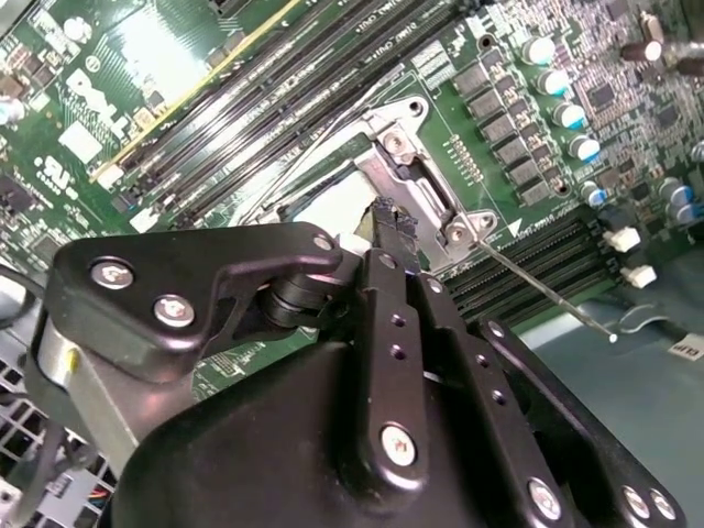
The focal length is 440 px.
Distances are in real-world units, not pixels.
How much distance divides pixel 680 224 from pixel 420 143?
0.117 metres

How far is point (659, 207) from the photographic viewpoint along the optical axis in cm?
17.8

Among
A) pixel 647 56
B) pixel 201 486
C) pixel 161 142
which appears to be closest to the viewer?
pixel 201 486

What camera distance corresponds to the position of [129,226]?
7.49 inches

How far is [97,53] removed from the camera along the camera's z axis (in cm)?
15.7

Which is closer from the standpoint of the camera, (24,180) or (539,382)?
(539,382)

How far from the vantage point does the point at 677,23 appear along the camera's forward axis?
146 mm

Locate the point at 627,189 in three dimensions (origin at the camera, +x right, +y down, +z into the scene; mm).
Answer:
(112, -29, 175)

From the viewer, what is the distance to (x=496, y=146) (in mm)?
166

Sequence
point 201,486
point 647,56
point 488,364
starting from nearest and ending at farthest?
point 201,486
point 488,364
point 647,56

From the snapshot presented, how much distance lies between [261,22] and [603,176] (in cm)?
14.1

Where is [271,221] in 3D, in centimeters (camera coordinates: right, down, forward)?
(-3.3, -1.7, 18.1)

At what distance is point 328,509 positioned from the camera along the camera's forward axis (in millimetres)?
57

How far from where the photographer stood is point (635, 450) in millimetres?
147

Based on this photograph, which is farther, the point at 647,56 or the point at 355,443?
the point at 647,56

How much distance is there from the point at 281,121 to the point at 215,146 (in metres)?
0.028

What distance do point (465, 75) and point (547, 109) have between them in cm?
3.6

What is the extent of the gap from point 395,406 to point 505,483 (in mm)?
20

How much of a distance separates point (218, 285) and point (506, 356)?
71mm

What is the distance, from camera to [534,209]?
180 mm

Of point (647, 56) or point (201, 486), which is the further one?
point (647, 56)

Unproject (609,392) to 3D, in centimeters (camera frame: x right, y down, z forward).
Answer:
(10.1, 5.1, 16.7)

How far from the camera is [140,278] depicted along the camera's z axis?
7.2 cm
